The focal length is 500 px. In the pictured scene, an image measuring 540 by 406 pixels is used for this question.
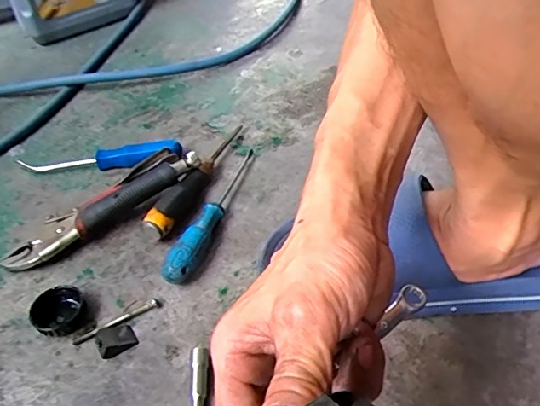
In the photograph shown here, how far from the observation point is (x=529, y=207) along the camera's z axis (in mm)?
343

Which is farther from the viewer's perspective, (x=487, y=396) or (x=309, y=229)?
(x=487, y=396)

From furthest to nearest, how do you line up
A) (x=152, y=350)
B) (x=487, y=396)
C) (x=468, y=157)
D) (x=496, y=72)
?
1. (x=152, y=350)
2. (x=487, y=396)
3. (x=468, y=157)
4. (x=496, y=72)

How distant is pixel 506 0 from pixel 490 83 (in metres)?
0.039

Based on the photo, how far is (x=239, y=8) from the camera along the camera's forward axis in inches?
36.52

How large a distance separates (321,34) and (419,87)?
0.599m

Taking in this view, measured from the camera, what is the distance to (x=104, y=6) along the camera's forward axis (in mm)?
888

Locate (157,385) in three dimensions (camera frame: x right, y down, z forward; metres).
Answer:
(-0.088, 0.144, 0.393)

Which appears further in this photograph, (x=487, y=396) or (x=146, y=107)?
(x=146, y=107)

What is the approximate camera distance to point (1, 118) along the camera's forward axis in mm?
694

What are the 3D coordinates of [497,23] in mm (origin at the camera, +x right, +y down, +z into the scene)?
(79, -62, 173)

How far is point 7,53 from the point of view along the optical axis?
0.828 m

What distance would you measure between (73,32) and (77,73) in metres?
0.179

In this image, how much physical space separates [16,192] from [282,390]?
1.600ft

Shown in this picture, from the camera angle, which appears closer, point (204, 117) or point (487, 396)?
point (487, 396)

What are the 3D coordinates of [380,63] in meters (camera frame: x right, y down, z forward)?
(0.066, -0.083, 0.296)

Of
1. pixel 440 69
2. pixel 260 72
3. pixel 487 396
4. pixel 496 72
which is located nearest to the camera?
pixel 496 72

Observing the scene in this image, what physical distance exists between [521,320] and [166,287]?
30.7 centimetres

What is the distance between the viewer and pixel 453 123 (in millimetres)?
286

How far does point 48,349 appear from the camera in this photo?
425mm

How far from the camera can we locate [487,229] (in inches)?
13.87

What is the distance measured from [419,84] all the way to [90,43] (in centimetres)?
72.7

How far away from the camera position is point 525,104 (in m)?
0.200
